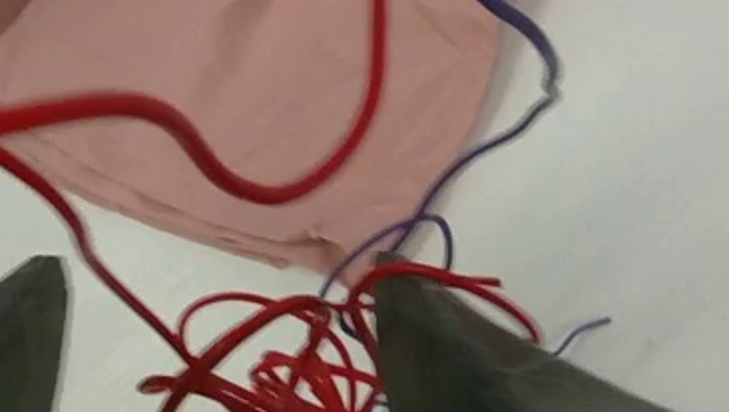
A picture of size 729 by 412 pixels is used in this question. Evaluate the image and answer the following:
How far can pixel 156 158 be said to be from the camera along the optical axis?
0.430 metres

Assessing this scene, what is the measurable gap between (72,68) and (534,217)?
0.265 m

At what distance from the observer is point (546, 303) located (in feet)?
1.199

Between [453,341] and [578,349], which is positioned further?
[578,349]

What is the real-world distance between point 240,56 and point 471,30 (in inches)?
4.86

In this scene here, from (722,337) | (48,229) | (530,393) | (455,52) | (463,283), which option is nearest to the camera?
(530,393)

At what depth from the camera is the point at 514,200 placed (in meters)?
0.388

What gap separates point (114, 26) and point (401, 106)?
0.180 metres

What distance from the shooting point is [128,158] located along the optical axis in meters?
0.435

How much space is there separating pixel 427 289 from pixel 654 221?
26.8 cm

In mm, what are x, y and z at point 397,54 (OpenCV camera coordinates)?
(14, -73, 418)

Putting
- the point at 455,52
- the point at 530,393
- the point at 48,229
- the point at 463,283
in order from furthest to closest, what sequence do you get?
the point at 48,229
the point at 455,52
the point at 463,283
the point at 530,393

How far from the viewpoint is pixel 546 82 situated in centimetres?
40.8

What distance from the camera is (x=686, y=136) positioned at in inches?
15.04

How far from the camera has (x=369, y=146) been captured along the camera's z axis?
1.328 ft

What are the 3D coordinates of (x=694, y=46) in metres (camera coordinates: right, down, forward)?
(0.141, -0.070, 0.399)

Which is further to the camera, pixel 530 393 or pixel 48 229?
pixel 48 229

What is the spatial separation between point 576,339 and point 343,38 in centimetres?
18.2

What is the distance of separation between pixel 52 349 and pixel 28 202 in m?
0.352

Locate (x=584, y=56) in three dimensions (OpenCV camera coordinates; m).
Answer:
(0.098, -0.068, 0.410)

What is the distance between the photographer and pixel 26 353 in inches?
4.43

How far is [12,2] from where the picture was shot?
503 mm

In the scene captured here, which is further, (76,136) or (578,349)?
(76,136)
